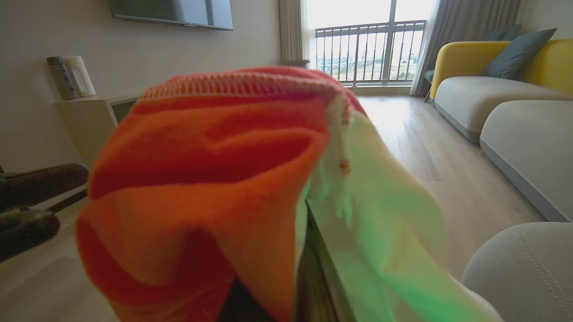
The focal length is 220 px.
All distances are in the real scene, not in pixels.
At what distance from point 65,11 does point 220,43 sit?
1.252m

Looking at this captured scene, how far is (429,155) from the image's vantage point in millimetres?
1381

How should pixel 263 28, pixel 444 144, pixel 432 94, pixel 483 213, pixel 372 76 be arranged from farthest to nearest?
1. pixel 372 76
2. pixel 263 28
3. pixel 432 94
4. pixel 444 144
5. pixel 483 213

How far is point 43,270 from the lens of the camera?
0.780 metres

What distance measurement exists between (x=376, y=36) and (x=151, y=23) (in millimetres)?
2965

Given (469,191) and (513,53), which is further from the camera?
(513,53)

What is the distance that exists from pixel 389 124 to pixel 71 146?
2.253 m

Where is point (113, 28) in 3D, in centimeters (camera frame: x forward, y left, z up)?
(123.8, 99.1, 76.0)

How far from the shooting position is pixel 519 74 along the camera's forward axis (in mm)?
1663

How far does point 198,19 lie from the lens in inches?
67.53

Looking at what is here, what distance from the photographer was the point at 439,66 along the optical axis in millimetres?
2275

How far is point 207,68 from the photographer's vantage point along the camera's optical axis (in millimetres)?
1982

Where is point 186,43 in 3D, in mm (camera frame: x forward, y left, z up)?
(1748, 788, 932)

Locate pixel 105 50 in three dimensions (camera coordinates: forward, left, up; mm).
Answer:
(1219, 1019, 621)

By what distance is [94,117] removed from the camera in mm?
1014

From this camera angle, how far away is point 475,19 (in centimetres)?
256.1

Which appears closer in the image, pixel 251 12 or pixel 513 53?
pixel 513 53

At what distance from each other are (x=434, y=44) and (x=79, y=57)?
3.586m

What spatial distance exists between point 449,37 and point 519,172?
263.8 cm

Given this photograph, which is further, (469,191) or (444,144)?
(444,144)

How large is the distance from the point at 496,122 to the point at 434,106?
1411mm

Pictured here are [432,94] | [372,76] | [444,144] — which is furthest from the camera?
[372,76]

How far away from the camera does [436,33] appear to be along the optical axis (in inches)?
108.71
